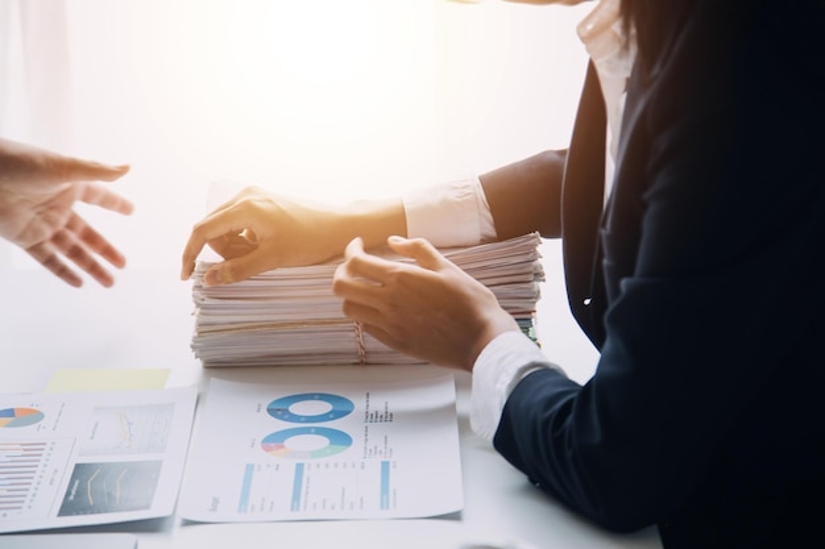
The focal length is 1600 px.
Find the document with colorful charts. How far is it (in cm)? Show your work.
Location: (324, 452)
Edges: (190, 460), (456, 444)
Span in the image = √((456 − 190)² + (460 − 444)²) = 266 px
Actual span ≈ 20.6 cm
Distance from the camera = focal length × actual span ÷ span in the image = 1600 × 20.6 ÷ 266 = 123.9 cm
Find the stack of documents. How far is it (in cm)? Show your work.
Location: (320, 320)
Edges: (194, 333), (542, 275)
Span in the image = √((542 − 194)² + (333 − 275)²) = 353 px
Actual span ≈ 30.4 cm
Distance from the camera = focal length × actual span ÷ span in the image = 1600 × 30.4 ÷ 353 = 137.8 cm
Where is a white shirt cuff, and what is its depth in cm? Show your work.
Location: (501, 378)
Edges: (473, 431), (525, 336)
Span in the image = √((525 − 473)² + (431 − 336)²) = 108 px
Actual span ≈ 8.3 cm
Distance from the camera = focal length × actual span ÷ span in the image = 1600 × 8.3 ÷ 108 = 123.0 cm
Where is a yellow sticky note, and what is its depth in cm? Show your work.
Location: (107, 379)
Edges: (49, 382), (168, 377)
Span in the image = √((168 − 49)² + (382 − 377)²) = 119 px
Actual span ≈ 10.2 cm
Distance from the camera = focal length × actual span ÷ span in the image = 1600 × 10.2 ÷ 119 = 137.1 cm
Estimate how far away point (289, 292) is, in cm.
136.9
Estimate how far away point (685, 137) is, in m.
1.083
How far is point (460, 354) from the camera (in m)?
1.283
